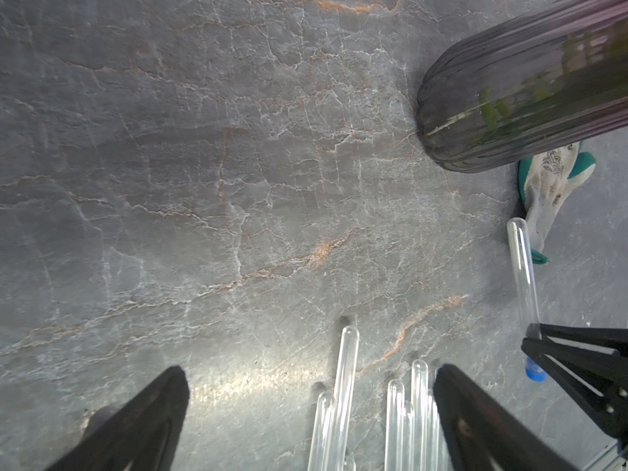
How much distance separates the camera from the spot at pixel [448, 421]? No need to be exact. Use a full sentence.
The spot at pixel [448, 421] appears at a camera distance of 88mm.
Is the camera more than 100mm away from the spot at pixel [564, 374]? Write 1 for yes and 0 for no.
1
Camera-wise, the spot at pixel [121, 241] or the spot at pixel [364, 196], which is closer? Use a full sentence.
Between the spot at pixel [121, 241] and the spot at pixel [364, 196], the one that comes first in depth is the spot at pixel [121, 241].
